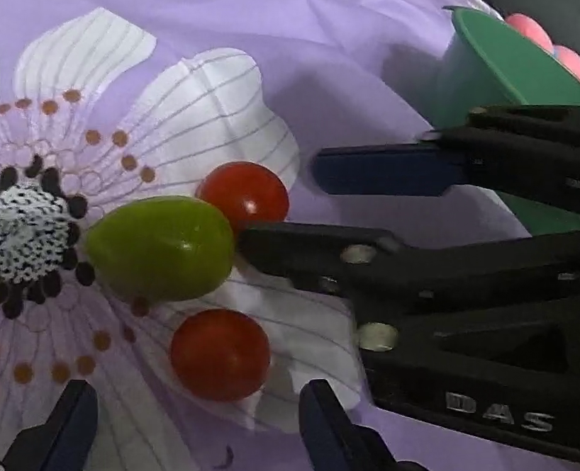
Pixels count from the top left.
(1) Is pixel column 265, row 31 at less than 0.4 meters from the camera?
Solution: Yes
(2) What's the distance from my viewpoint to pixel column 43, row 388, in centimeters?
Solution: About 10.7 centimeters
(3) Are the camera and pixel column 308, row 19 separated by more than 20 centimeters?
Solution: Yes
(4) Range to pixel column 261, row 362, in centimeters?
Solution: About 12.2 centimeters
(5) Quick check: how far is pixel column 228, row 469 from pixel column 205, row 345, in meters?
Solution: About 0.039 meters
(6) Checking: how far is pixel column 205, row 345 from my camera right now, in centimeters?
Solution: About 11.6 centimeters
